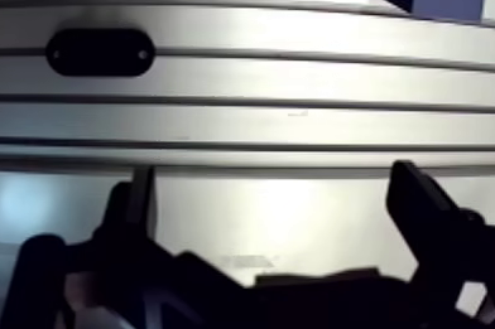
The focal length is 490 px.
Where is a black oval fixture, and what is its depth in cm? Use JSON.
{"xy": [87, 53], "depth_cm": 43.6}
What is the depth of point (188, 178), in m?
0.50
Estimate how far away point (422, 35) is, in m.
0.45
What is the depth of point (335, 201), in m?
0.52
